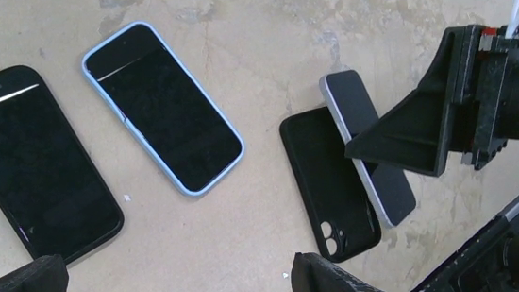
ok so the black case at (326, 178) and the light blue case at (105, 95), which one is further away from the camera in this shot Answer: black case
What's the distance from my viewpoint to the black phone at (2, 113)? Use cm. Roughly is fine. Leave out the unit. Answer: 30
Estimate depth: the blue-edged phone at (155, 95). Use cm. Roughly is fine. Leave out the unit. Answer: 35
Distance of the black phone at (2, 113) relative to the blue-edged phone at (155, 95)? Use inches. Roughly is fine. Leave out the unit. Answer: 5
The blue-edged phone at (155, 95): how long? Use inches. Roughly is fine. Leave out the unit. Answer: 6
